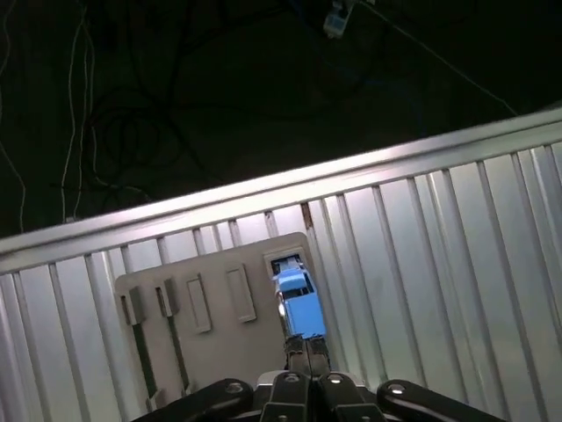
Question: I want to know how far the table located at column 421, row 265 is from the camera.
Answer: Roughly 37.5 cm

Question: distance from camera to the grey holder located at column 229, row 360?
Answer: Roughly 35.9 cm

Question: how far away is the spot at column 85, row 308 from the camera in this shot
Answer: Roughly 36.7 cm

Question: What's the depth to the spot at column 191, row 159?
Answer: Roughly 121.0 cm

